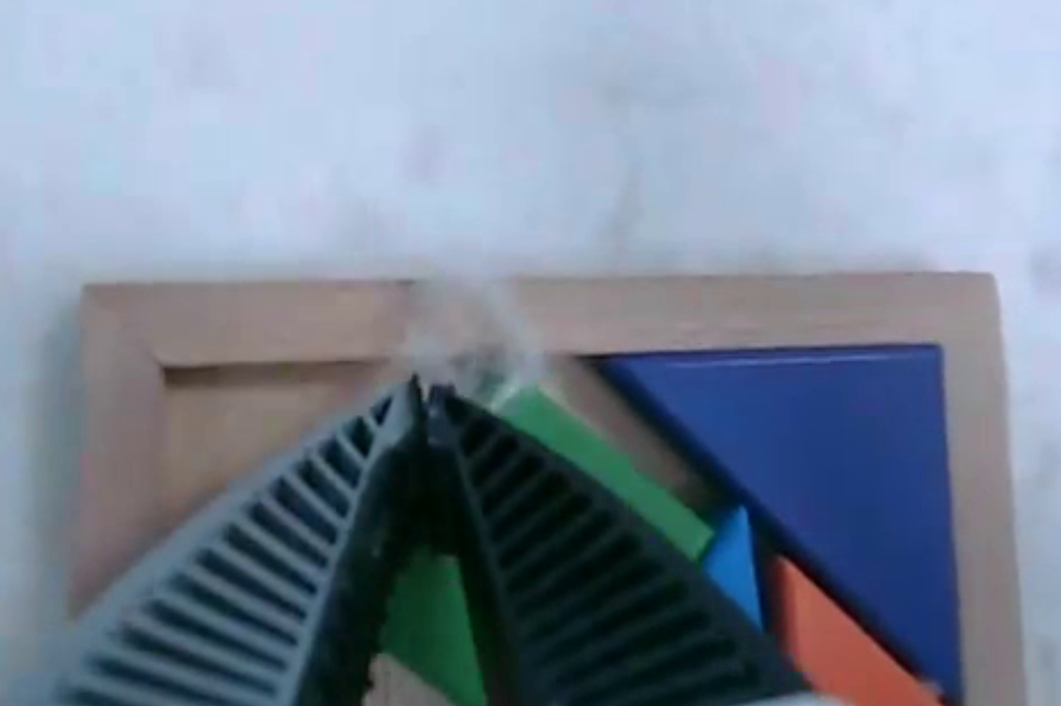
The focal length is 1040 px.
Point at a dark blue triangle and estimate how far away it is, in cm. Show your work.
Position in the image: (815, 451)
Edges: (774, 538), (942, 368)
Span in pixels = √((942 - 774)² + (538 - 368)²) = 239 px
Physical span ≈ 3.0 cm
Depth = focal length · physical span / span in pixels = 1040 · 3.0 / 239 = 13.1 cm
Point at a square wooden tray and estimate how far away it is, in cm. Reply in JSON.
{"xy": [552, 309], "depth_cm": 12.1}
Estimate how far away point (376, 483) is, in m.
0.108
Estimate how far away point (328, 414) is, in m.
0.118
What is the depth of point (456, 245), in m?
0.125
